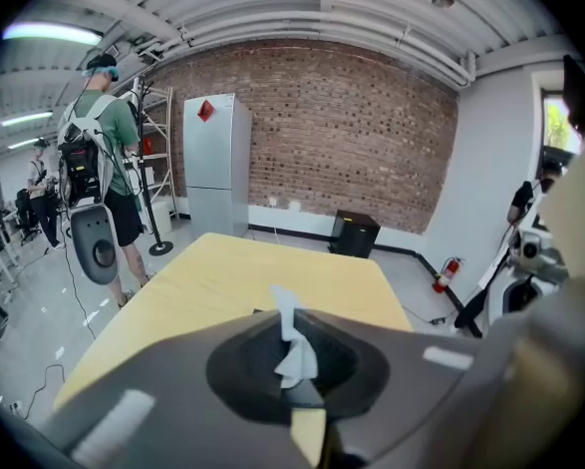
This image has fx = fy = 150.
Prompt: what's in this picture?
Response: A wide-angle view from a gripper over a pale yellow table in a workshop-like room, with people and a fridge in the background.

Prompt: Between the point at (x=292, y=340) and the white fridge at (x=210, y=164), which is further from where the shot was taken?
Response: white fridge

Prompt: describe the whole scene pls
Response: The gripper's grey body fills the bottom of the view, with a bare yellowish table just beyond it. Behind the table are a tall fridge, a small black cabinet and a fire extinguisher on the floor. People are standing around the room, one of them wearing a backpack-like rig and headgear.

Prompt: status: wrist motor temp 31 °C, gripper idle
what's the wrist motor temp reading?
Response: 31 °C

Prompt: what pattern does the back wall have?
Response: exposed brickwork

